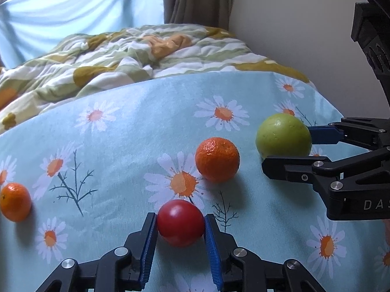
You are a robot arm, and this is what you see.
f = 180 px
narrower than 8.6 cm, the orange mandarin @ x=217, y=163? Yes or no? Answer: yes
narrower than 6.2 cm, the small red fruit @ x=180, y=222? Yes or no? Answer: yes
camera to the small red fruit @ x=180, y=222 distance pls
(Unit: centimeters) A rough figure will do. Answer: 11
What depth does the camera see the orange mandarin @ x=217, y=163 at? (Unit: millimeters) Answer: 129
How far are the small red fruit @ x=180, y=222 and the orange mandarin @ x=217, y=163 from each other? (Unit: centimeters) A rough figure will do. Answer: 5
